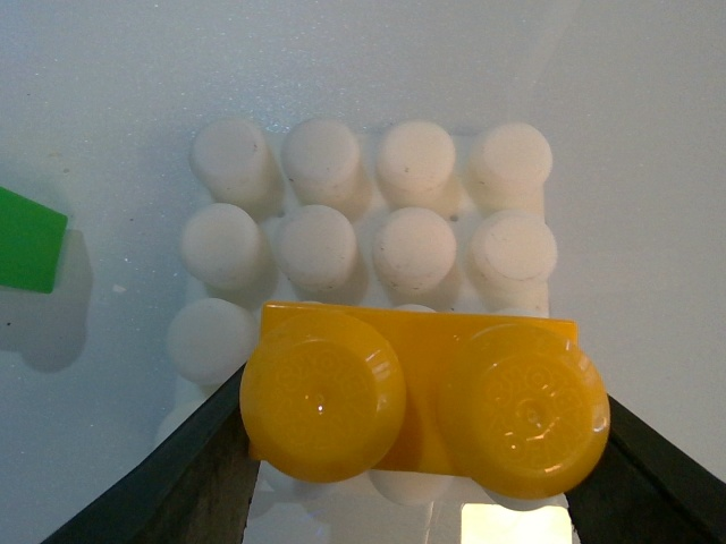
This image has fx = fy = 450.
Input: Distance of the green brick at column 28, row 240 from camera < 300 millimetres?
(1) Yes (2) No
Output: (1)
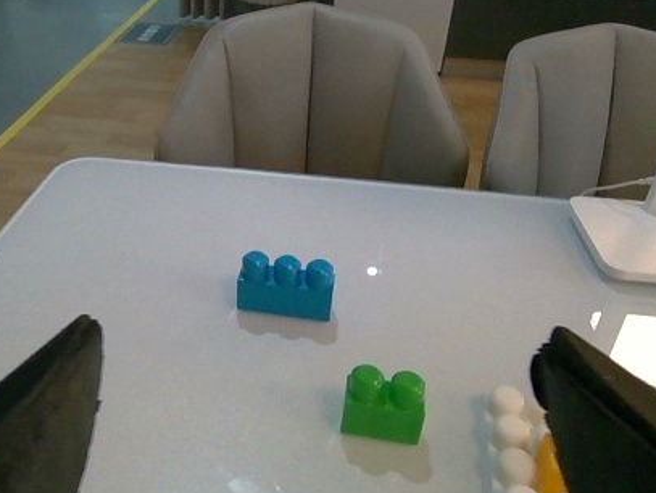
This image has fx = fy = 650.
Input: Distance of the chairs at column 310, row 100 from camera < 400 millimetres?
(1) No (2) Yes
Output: (1)
